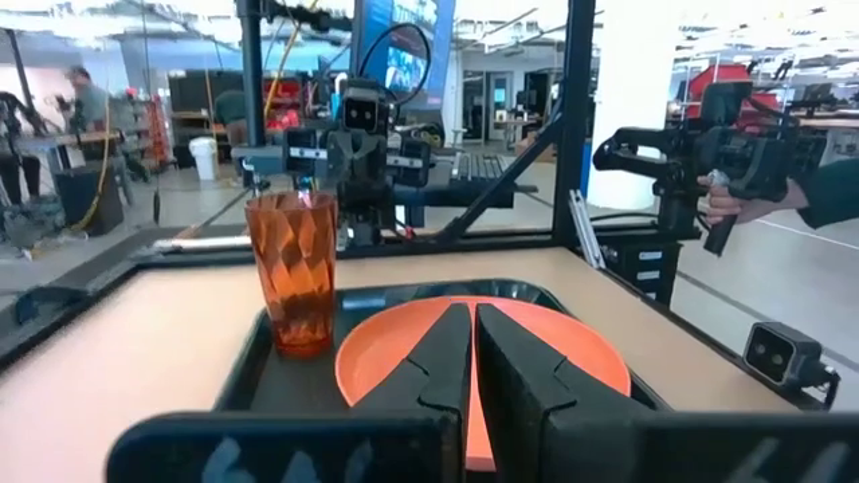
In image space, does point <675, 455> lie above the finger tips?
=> no
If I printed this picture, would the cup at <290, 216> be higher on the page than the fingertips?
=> yes
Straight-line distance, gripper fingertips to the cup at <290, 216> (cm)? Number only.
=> 32.1
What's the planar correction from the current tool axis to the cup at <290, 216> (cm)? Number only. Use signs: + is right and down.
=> (-14.1, 5.6)
